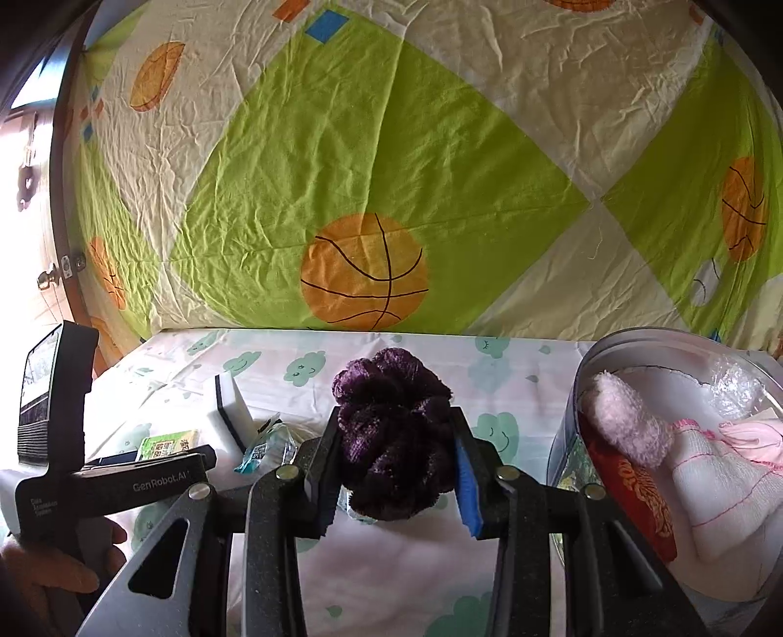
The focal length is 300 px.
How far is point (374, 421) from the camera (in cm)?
9.7
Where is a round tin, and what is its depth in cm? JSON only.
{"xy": [578, 387], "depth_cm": 16.0}
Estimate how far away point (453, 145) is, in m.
0.229
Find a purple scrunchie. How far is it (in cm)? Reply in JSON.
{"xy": [394, 435], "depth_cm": 9.5}
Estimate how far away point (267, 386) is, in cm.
29.8
